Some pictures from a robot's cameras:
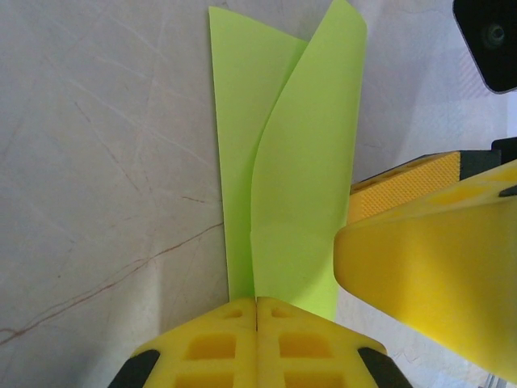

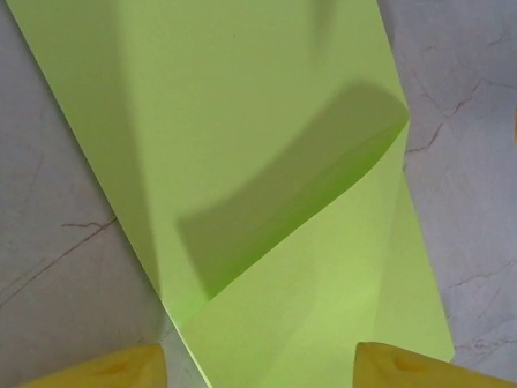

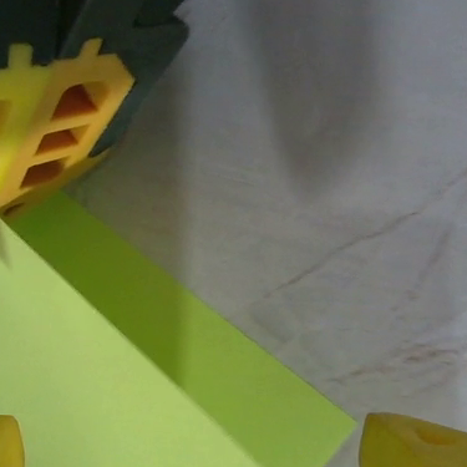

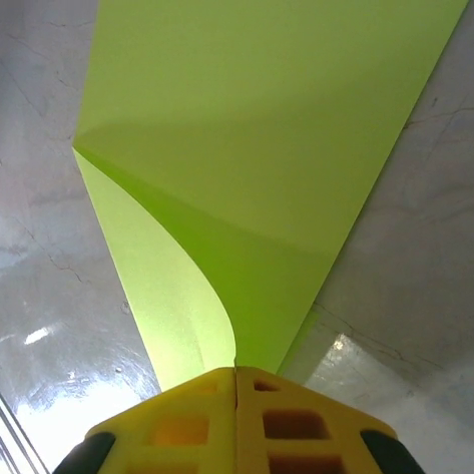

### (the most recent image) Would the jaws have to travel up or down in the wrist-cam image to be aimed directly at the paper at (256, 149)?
Up

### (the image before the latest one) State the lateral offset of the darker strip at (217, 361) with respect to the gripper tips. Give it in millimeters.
7 mm right

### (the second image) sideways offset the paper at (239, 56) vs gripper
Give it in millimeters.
5 mm left

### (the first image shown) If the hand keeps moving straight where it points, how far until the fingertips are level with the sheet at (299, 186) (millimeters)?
29 mm

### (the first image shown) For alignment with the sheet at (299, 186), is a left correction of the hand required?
No

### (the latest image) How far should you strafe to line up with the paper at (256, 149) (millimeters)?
6 mm right

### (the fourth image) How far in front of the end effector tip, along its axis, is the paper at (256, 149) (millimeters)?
44 mm

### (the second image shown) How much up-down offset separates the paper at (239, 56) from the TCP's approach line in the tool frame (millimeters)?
54 mm up

